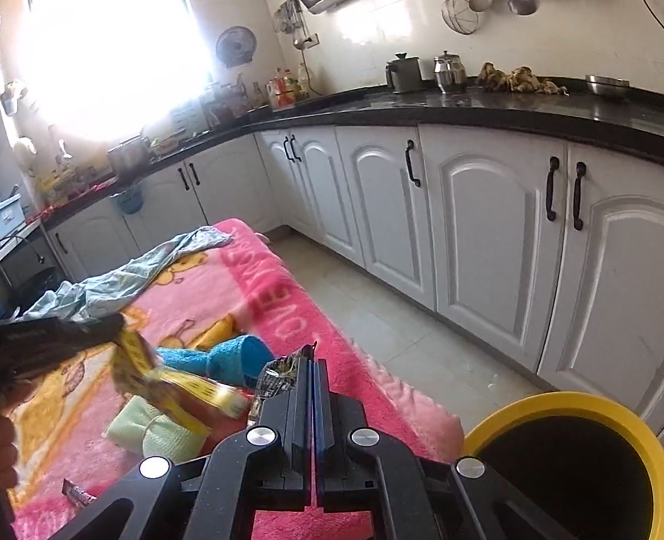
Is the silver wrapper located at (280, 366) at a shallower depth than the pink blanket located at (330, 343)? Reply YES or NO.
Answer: YES
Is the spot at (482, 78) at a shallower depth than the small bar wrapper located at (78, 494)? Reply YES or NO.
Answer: NO
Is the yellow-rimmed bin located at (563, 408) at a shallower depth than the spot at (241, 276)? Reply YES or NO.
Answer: YES
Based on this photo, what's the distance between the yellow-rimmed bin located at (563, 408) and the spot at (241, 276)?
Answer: 524 millimeters
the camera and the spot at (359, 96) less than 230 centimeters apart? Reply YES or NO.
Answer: YES
